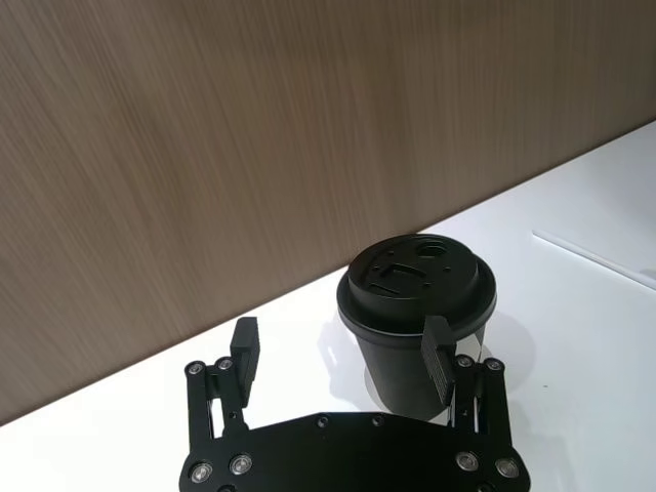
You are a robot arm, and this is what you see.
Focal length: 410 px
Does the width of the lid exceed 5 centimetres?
Yes
